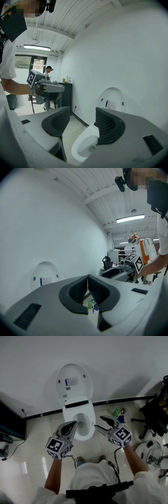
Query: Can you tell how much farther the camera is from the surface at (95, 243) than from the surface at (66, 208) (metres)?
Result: Roughly 0.82 m.
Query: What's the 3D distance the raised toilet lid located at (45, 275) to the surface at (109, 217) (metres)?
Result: Roughly 2.79 m.
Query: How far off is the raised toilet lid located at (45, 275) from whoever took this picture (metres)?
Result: Roughly 0.45 m.
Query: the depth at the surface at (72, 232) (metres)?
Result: Roughly 0.88 m.
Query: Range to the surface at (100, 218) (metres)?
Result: Roughly 1.95 m.
